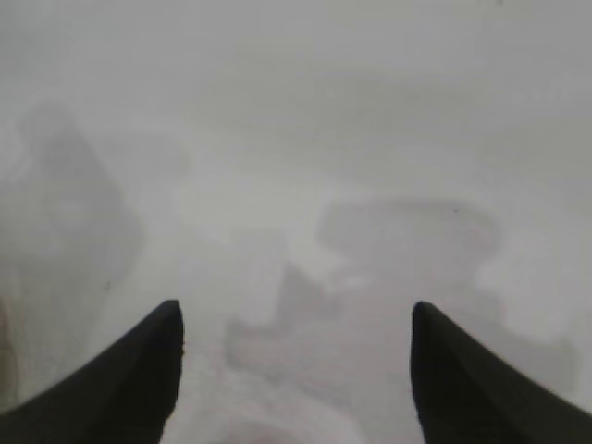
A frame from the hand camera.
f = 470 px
Query: What's the camera depth reading for the spot at (488, 394)? No need to be exact.
Result: 0.08 metres
Query: Give me the range from the camera to the spot at (385, 411). No need to be exact.
Result: 0.22 metres
Query: Is the spot at (277, 385) nearer to the point the photo was taken from than the spot at (3, 168)?
Result: yes
Query: Is it the spot at (521, 339) or the spot at (234, 249) that's closer to the camera?
Result: the spot at (521, 339)
Query: What's the z-distance of the spot at (372, 346) from the camera? No need to be exact.
Result: 0.23 metres
Query: Measure the spot at (385, 411) to the spot at (3, 168), straight line. No need to be exact.
Result: 0.26 metres
